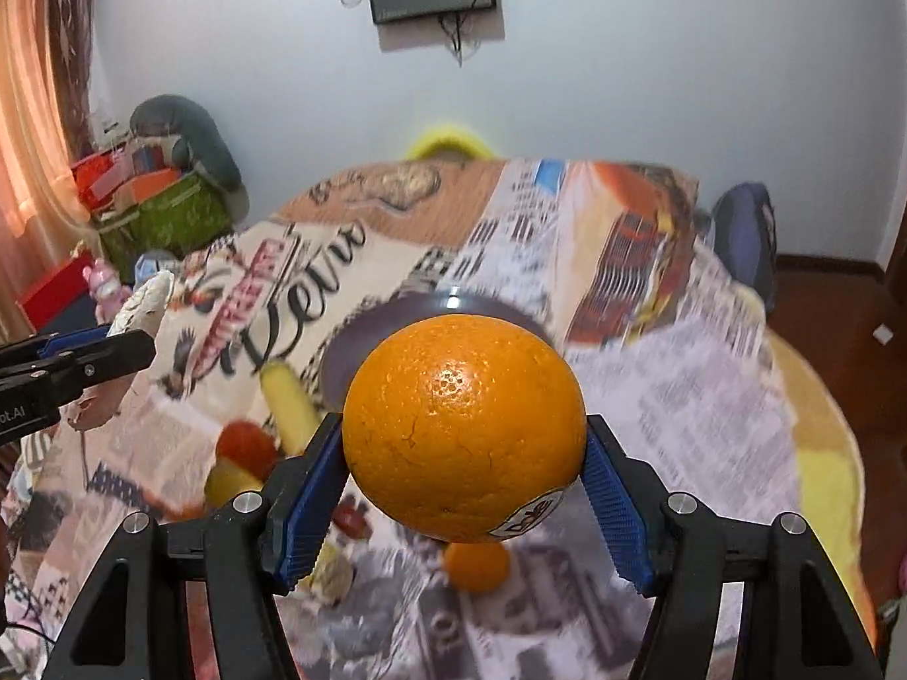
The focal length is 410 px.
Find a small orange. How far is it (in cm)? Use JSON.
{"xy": [474, 567], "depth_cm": 19.0}
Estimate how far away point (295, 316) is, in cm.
42.6
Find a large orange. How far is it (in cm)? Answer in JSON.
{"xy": [464, 427], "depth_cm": 8.6}
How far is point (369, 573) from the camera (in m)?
0.202
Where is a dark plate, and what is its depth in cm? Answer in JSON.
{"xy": [346, 353], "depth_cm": 34.6}
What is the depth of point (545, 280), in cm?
42.7
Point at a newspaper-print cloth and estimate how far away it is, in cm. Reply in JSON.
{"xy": [596, 248], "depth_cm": 45.2}
